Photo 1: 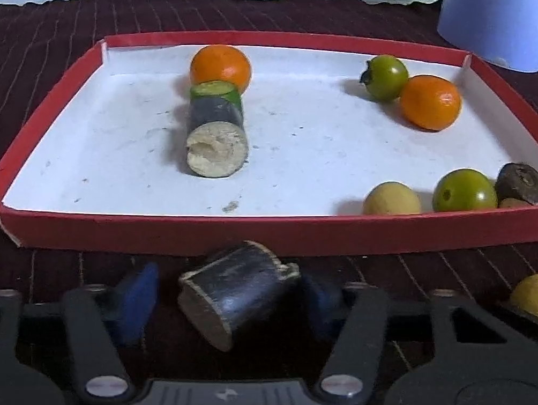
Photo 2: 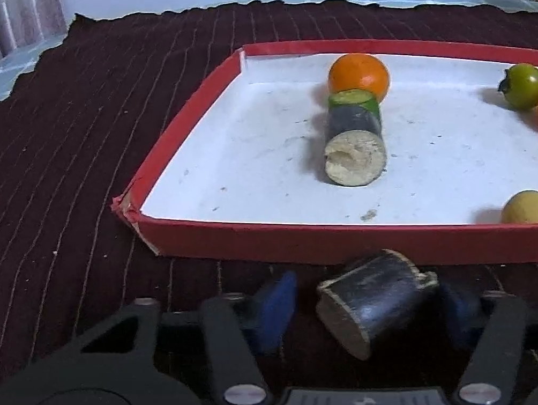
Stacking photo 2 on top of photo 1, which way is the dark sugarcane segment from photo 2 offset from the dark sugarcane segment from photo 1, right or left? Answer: Right
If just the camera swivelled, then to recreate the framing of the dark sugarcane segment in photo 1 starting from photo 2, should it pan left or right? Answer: Right
